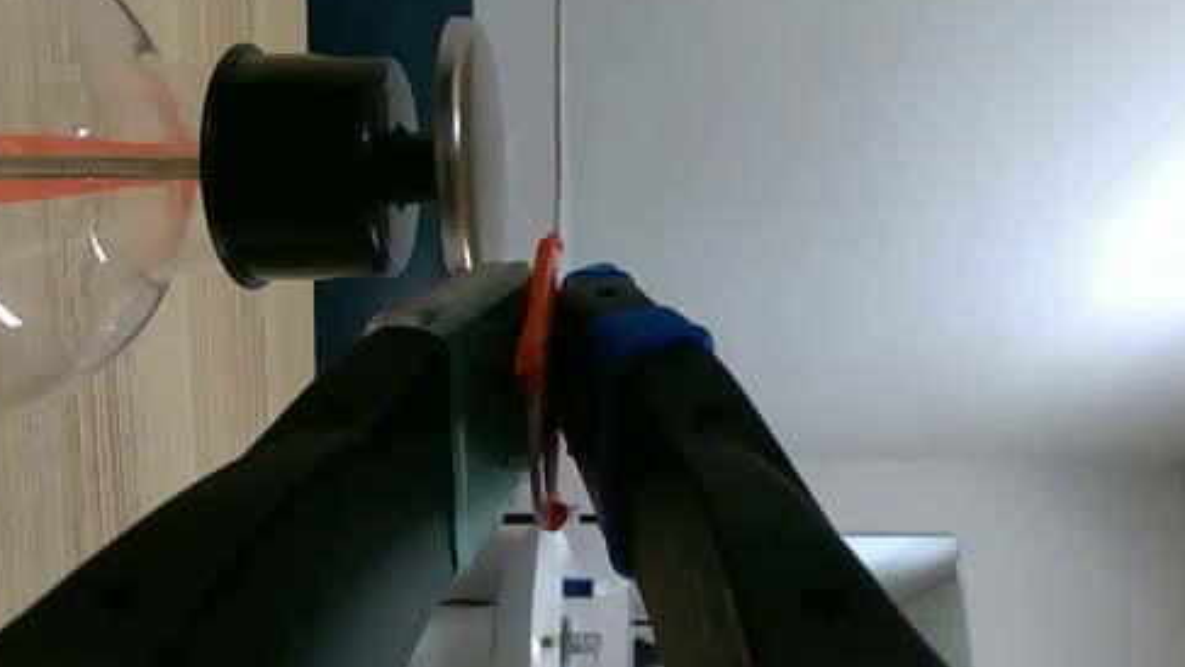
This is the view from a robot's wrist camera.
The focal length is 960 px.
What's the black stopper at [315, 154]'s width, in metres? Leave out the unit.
0.034
